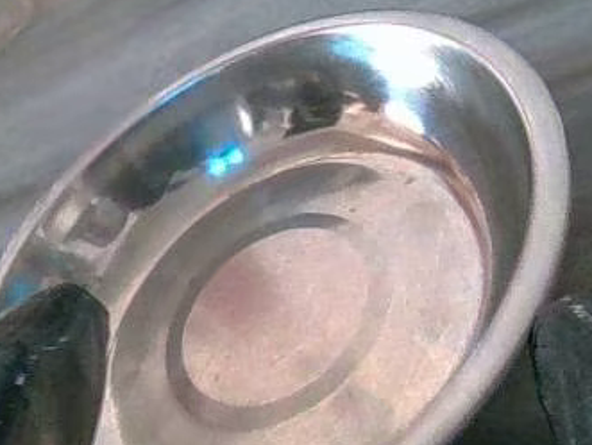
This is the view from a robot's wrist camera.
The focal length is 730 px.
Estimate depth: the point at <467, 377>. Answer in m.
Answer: 0.100 m
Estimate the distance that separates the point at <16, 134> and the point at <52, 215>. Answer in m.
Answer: 0.112 m
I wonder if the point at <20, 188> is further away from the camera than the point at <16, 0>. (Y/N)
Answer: N
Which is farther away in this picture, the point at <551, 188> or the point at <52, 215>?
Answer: the point at <52, 215>
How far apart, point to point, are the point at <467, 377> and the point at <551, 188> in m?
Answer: 0.034 m
